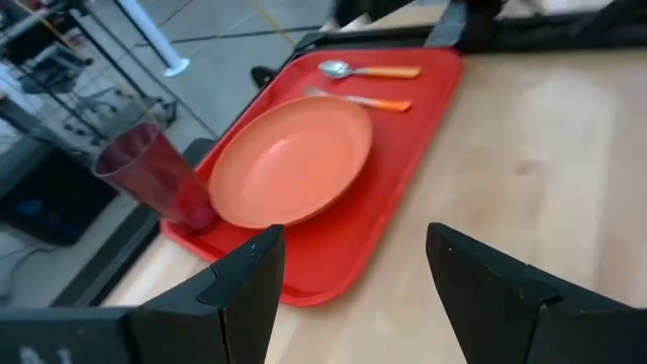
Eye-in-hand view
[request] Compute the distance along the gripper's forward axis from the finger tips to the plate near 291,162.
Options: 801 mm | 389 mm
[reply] 389 mm
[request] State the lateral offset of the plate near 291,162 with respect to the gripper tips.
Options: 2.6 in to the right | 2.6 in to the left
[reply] 2.6 in to the left
